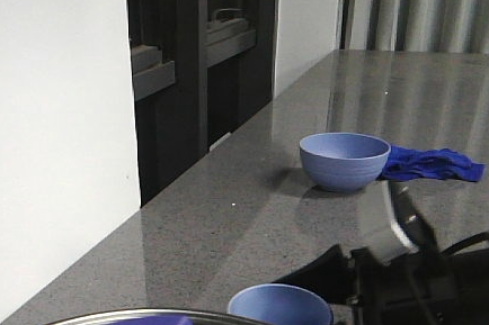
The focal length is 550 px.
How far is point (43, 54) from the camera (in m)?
0.611
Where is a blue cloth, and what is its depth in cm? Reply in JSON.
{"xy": [406, 164], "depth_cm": 98.9}
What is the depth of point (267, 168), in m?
1.060
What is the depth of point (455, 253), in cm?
43.4
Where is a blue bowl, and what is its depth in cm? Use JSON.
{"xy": [344, 161], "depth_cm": 87.6}
